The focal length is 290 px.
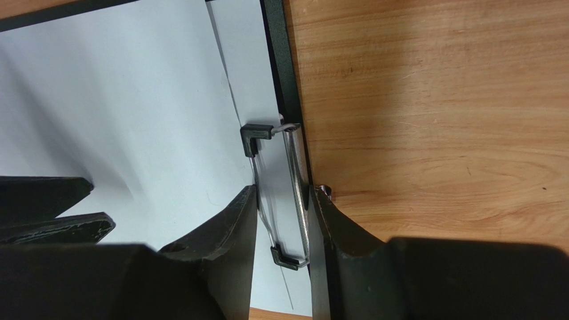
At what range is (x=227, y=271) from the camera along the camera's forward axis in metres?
0.066

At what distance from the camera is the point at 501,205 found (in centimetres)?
13.1

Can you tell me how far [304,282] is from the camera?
0.197 meters

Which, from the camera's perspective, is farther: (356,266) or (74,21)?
(74,21)

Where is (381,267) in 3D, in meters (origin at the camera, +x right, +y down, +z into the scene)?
(0.013, 0.015, 0.038)

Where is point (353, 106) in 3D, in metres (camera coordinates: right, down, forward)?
(0.031, -0.022, 0.123)

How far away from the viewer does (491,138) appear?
11.6 cm

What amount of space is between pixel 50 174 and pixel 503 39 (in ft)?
0.892

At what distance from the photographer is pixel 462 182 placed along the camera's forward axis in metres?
0.129

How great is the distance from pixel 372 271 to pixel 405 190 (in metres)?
0.108

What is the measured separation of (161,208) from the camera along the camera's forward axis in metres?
0.193

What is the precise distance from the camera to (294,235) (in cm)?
17.2

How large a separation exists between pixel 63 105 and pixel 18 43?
0.035m

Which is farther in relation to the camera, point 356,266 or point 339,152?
point 339,152

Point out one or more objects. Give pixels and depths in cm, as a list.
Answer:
- black folder (279, 60): 11.9 cm

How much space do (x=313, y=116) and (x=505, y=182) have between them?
89mm

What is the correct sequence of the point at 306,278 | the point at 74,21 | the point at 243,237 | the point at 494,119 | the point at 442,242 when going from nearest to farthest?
the point at 442,242 → the point at 243,237 → the point at 494,119 → the point at 74,21 → the point at 306,278

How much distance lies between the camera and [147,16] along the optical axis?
124mm
